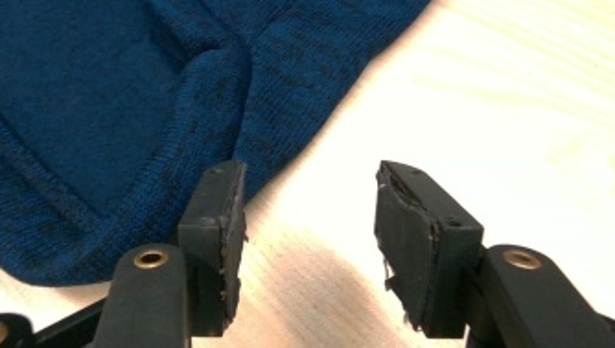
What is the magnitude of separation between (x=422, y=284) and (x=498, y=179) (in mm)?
87

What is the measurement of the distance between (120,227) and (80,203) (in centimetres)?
3.5

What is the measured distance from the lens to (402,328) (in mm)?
119

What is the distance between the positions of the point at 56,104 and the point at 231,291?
0.128 meters

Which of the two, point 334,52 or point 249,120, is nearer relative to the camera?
point 249,120

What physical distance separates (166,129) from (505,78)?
0.458 feet

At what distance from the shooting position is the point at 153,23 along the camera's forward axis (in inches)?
6.89

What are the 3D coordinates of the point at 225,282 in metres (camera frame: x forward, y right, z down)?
(0.072, -0.015, 0.020)

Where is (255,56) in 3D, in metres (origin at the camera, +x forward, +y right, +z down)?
(0.159, -0.021, -0.047)

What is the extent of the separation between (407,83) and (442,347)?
0.102 m

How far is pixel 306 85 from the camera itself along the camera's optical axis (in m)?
0.155

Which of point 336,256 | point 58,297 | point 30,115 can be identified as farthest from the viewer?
point 30,115

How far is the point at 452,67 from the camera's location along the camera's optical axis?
0.176m

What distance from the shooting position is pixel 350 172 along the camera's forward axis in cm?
14.6

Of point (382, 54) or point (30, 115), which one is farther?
point (382, 54)

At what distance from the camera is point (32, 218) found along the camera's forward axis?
0.377 ft

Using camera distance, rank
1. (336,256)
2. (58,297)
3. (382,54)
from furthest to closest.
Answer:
(382,54), (336,256), (58,297)

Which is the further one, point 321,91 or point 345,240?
point 321,91

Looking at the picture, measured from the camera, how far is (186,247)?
70mm

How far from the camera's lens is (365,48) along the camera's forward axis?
168 mm

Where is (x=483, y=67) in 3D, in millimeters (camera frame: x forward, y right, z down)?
(177, 75, -46)

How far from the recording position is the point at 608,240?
0.138 m

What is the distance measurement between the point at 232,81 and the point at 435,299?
0.348 ft
